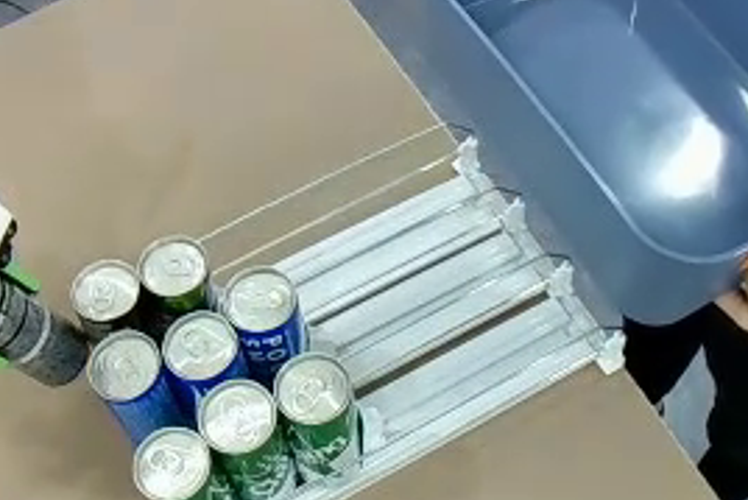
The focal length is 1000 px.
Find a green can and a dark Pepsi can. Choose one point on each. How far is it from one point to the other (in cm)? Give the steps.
Green can: pixel (238, 417), depth ≈ 63.8 cm
Dark Pepsi can: pixel (260, 305), depth ≈ 67.5 cm
Gap in the image plane ≈ 7.5 cm
Depth gap = 67.5 − 63.8 = 3.7 cm
Total distance = √(gap in the image plane² + depth gap²) = √(7.5² + 3.7²) = 8.4 cm
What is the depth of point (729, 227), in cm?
61.5
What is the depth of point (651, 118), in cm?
64.5
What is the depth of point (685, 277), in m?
0.533
